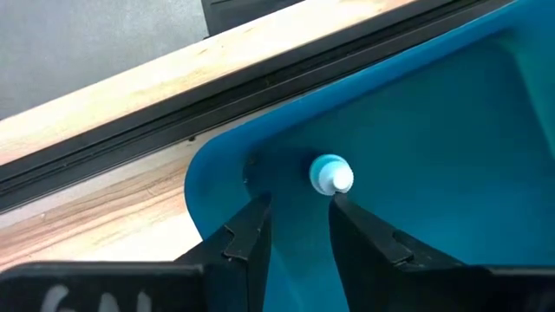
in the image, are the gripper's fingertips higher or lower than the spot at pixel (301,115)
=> Lower
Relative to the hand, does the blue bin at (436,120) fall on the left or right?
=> Right
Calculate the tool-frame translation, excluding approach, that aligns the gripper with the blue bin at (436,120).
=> 3.0 in right, then 0.9 in up
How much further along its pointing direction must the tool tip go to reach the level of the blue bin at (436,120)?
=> ~2.3 in
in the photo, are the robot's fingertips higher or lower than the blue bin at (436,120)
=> Lower
